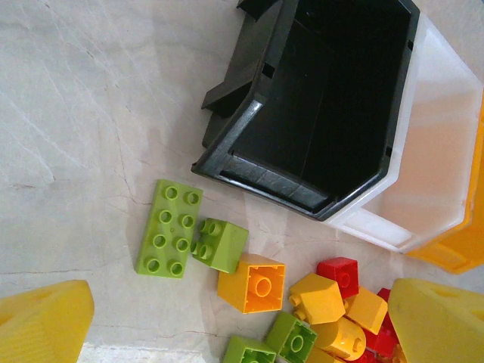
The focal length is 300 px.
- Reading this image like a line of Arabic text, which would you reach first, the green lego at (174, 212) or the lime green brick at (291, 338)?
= the lime green brick
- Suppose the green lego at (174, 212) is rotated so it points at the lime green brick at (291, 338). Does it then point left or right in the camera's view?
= right
